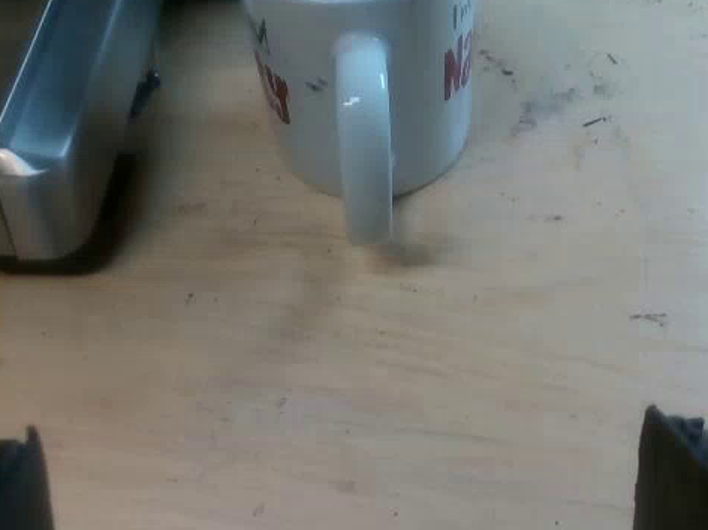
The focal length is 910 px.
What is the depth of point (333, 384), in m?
0.317
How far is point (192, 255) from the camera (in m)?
0.356
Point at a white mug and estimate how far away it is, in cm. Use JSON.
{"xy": [362, 15], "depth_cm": 28.4}
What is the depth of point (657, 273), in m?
0.329
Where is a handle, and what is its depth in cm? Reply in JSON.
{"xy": [365, 156], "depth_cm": 28.7}
